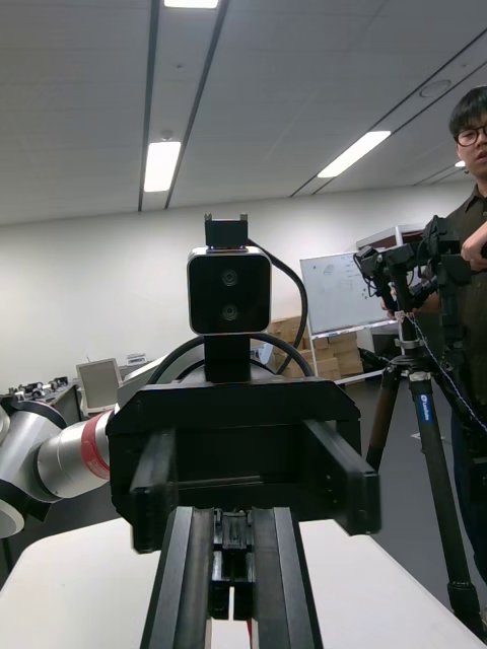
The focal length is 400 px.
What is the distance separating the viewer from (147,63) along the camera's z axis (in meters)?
2.505

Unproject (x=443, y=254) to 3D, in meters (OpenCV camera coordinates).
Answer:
(0.434, -0.151, 0.835)

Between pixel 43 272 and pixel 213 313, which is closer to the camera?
pixel 213 313

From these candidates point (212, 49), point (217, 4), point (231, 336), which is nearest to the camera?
point (231, 336)

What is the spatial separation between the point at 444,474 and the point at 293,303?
4.412 m

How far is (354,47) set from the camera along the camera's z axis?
2660 millimetres

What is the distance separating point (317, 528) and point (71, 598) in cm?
49.1

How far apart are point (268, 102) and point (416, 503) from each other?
10.009ft

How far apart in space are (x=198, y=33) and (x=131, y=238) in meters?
3.063

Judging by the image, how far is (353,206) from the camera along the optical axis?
5775 millimetres

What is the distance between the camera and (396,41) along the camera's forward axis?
2.672 m

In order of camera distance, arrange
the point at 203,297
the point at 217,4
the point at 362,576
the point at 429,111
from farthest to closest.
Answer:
the point at 429,111 → the point at 217,4 → the point at 362,576 → the point at 203,297

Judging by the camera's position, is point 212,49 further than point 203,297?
Yes

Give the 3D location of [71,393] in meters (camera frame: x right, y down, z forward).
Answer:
(-1.938, 0.798, 4.632)

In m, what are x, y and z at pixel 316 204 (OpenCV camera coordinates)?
(1.112, -1.729, 5.672)

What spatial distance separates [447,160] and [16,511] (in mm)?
6162

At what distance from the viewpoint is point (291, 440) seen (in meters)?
0.179

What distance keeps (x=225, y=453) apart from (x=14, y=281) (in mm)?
5316

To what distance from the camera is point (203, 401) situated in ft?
0.566

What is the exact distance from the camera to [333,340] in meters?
4.937

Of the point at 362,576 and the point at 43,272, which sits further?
the point at 43,272

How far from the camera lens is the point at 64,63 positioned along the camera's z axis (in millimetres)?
2388

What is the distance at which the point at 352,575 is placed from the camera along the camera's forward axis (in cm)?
67.1
